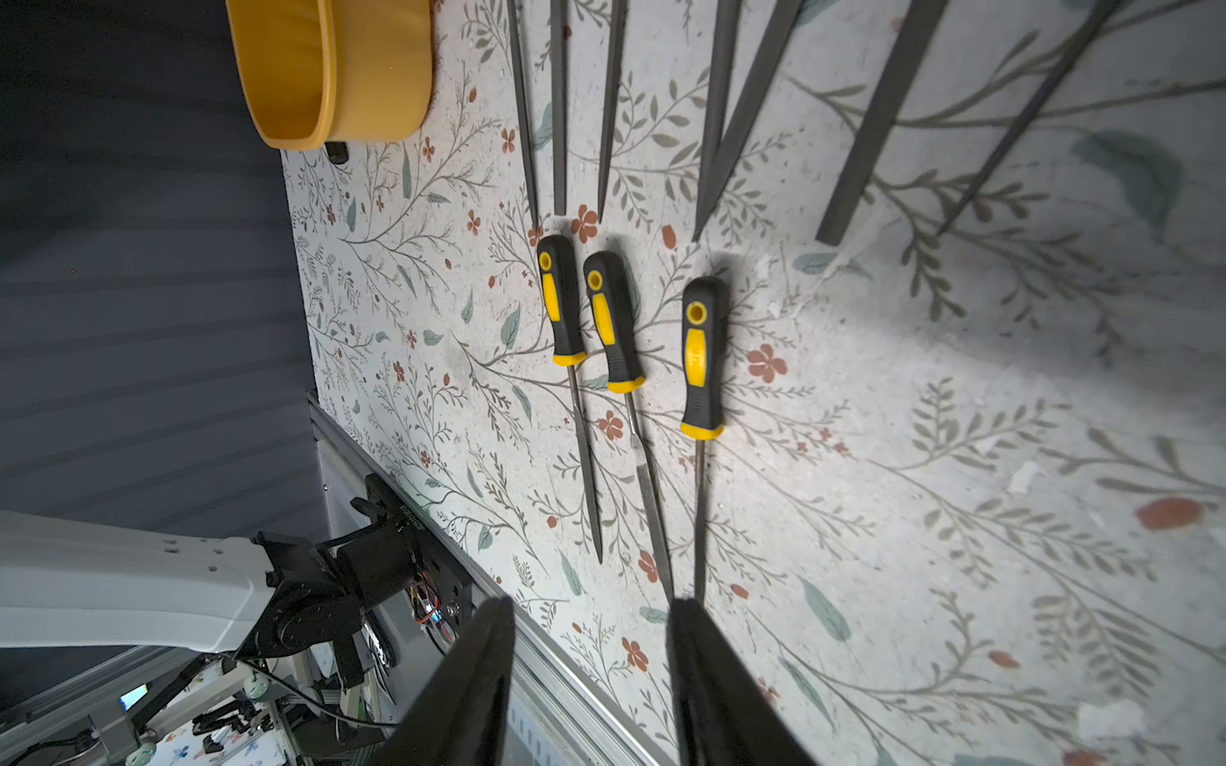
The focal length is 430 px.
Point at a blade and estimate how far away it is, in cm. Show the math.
Location: (581, 421)
Opposite edges: (571, 366), (600, 562)
Apparent span = √((600 - 571)² + (562 - 366)²) = 198 px
Actual span ≈ 11.3 cm
Distance = focal length · actual span / apparent span = 430 · 11.3 / 198 = 24.5 cm
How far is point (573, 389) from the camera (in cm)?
23.1
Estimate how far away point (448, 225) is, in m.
0.288
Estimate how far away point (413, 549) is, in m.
0.421
